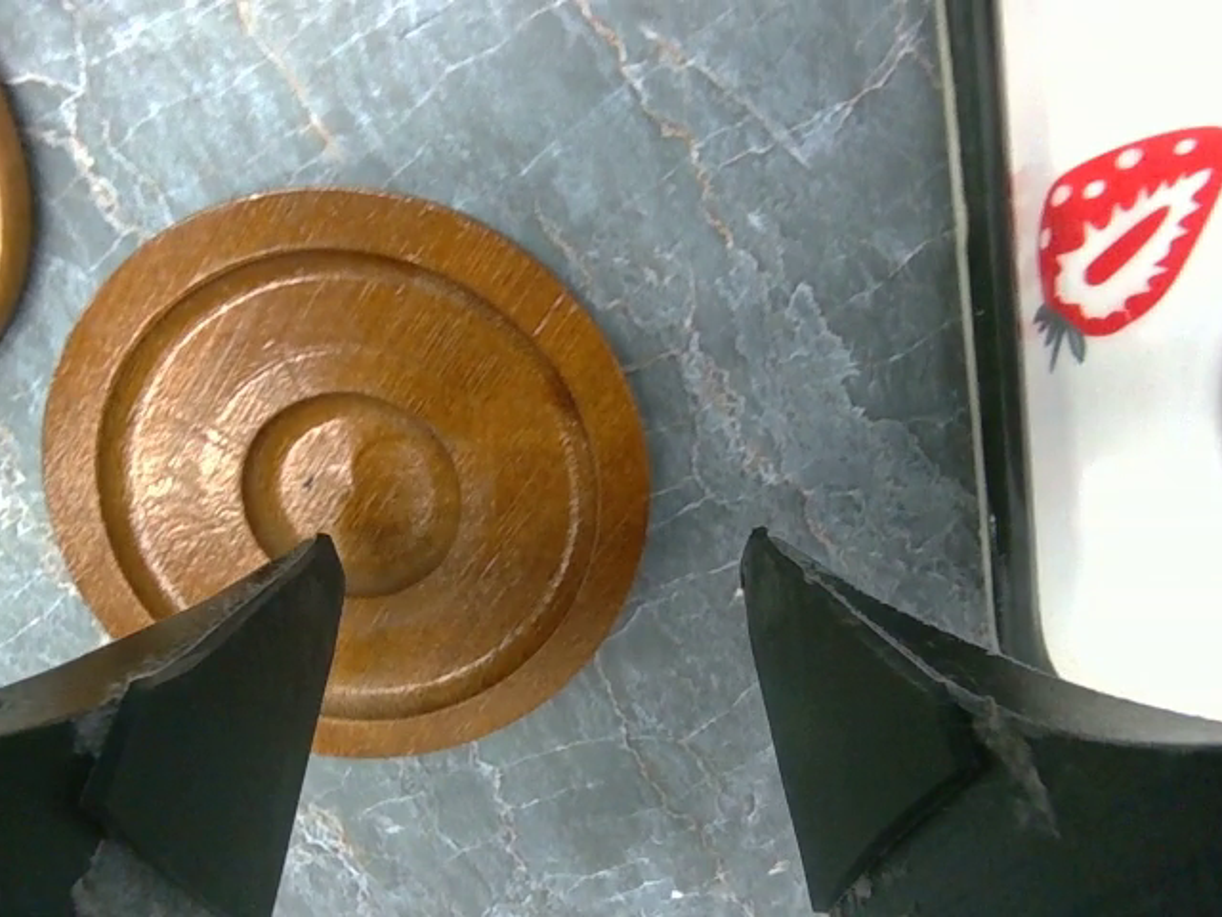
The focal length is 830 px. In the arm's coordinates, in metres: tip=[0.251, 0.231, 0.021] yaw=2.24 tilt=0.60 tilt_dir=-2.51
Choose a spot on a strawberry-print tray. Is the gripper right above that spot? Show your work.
Strawberry-print tray: pixel (1158, 128)
Going straight down, the gripper lands at: (540, 541)
Gap right in the image: about 0.103 m
Gap up in the image: about 0.073 m
Image right, in the arm's axes = (cos(yaw), sin(yaw)) = (cos(2.24), sin(2.24)) = (-0.620, 0.784)
Image up, in the arm's axes = (-sin(yaw), cos(yaw)) = (-0.784, -0.620)
Move = gap right * image right + gap up * image up = 0.103 * (-0.620, 0.784) + 0.073 * (-0.784, -0.620) = (-0.121, 0.035) m
New position = tip + move = (0.251, 0.231) + (-0.121, 0.035) = (0.130, 0.266) m
Length of the move = sqrt((-0.121)^2 + 0.035^2) = 0.126 m
Lined up (within 0.02 m)? 0.126 >= 0.02, so no
